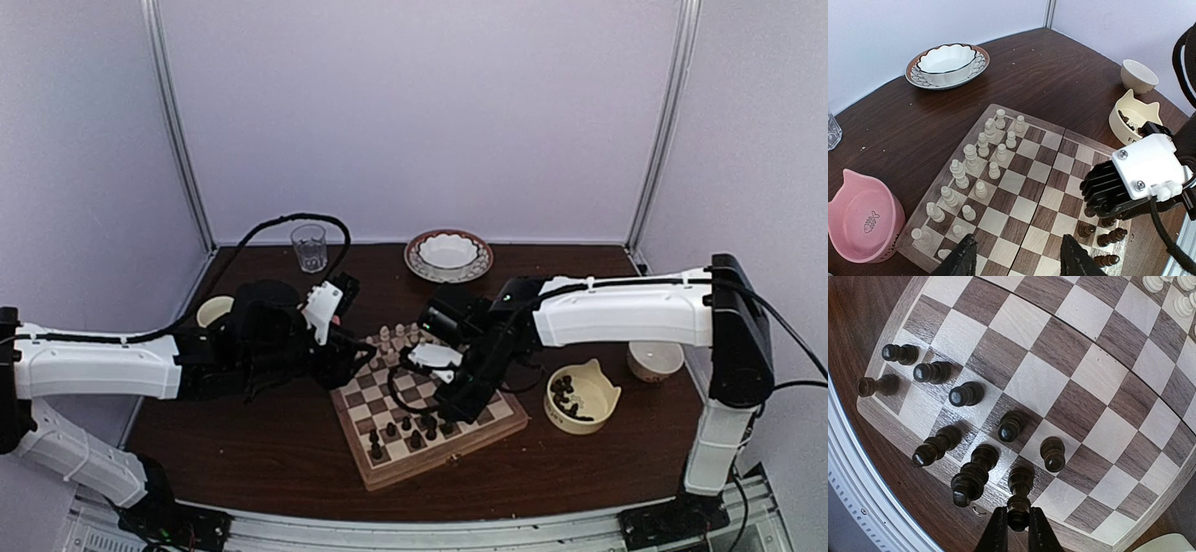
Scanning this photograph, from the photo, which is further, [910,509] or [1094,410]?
[910,509]

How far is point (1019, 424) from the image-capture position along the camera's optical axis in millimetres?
114

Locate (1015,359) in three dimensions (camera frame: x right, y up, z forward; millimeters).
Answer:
(1, 33, 118)

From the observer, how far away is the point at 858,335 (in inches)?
5.98

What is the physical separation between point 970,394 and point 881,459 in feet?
0.49

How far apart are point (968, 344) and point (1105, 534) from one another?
0.18m

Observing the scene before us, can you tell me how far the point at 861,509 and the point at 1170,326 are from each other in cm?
38.5

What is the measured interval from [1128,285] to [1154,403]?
8.6 centimetres

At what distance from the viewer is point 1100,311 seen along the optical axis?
107mm

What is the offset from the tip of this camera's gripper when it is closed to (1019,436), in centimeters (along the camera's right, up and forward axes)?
(0.1, 3.9, 3.4)

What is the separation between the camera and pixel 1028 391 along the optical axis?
0.395 ft

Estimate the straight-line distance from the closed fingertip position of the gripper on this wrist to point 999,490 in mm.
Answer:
45

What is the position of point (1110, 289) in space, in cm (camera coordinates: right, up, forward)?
(6.5, 8.3, 10.3)

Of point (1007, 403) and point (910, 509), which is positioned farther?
point (910, 509)

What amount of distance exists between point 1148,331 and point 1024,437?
113 mm

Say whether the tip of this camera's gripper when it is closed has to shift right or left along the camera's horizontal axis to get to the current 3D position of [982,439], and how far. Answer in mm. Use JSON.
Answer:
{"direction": "left", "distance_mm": 23}

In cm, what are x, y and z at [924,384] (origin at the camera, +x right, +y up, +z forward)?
(-6.4, 2.0, 12.7)

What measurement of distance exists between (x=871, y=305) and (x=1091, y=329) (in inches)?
8.29

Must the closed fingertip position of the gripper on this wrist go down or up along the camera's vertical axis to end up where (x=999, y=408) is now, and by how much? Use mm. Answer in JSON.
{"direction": "up", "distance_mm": 57}

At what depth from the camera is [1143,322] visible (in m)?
0.10

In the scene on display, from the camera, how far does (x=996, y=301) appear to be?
0.11m

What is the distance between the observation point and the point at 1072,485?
0.13 meters

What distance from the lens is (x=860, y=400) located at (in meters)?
0.14

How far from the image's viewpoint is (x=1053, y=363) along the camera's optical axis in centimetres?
11.6

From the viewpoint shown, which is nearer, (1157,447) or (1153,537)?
(1157,447)
